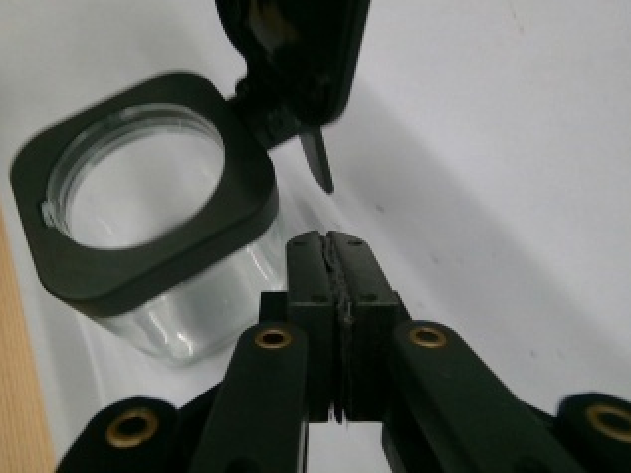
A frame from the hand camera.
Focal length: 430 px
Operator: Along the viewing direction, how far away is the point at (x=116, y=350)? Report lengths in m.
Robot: 0.186 metres
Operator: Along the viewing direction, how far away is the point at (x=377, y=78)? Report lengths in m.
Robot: 0.254 metres
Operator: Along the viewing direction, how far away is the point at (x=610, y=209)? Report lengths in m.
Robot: 0.207 metres
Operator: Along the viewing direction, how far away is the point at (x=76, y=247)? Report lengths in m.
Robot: 0.116 metres
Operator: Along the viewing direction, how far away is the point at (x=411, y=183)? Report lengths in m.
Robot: 0.218 metres
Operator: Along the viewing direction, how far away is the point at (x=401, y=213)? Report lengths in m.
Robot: 0.211 metres
